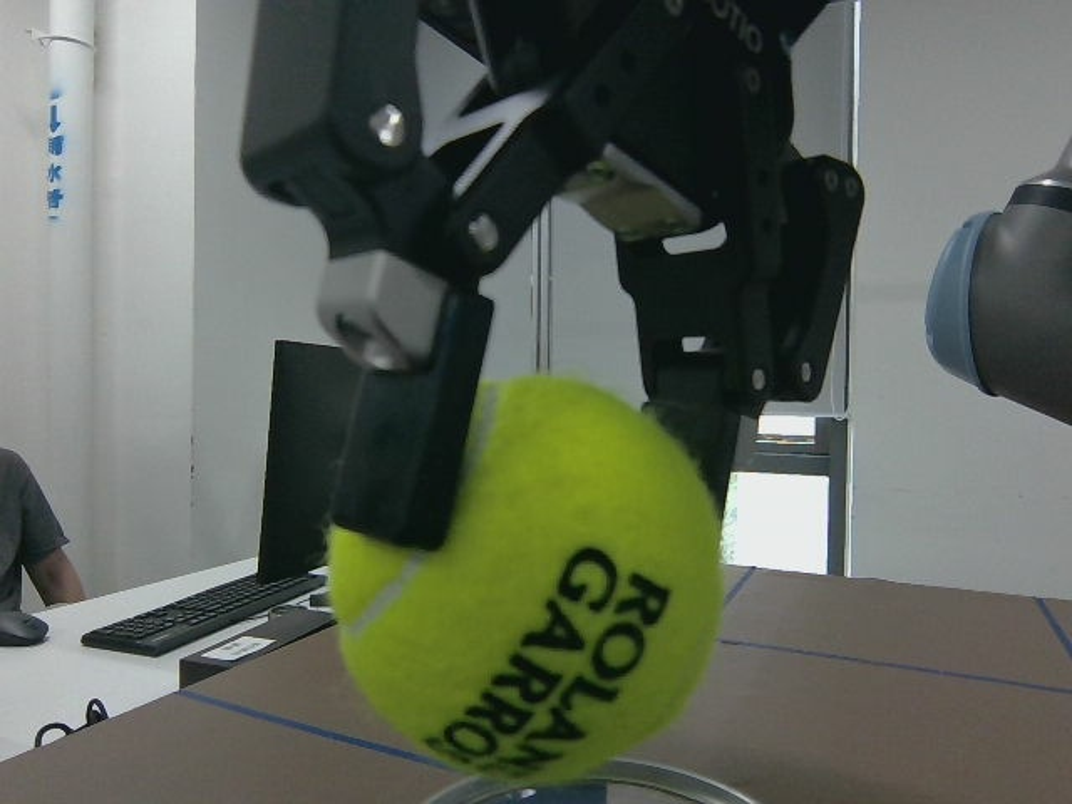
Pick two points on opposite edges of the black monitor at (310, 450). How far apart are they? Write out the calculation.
Physical size: about 31.2 cm
Edges: (301, 573), (319, 346)
Apparent size = sqrt((319 - 301)^2 + (573 - 346)^2) = 228 px
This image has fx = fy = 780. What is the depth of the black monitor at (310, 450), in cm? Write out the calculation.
Depth = focal length * physical size / apparent size = 780 * 31.2 / 228 = 106.7 cm
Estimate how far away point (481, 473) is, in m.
0.113
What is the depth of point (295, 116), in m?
0.101
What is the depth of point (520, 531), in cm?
10.9
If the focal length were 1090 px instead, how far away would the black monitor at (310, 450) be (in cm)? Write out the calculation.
Depth = focal length * physical size / apparent size = 1090 * 31.2 / 228 = 149.2 cm
